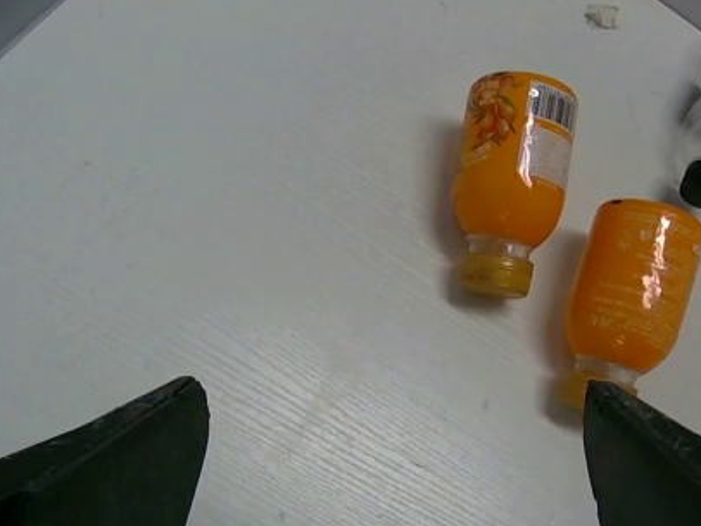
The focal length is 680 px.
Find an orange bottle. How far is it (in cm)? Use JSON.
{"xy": [520, 121], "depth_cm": 35.7}
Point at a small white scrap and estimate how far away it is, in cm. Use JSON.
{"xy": [599, 18], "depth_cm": 49.1}
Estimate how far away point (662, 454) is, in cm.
9.9
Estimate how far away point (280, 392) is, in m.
0.350
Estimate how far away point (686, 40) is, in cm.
51.0
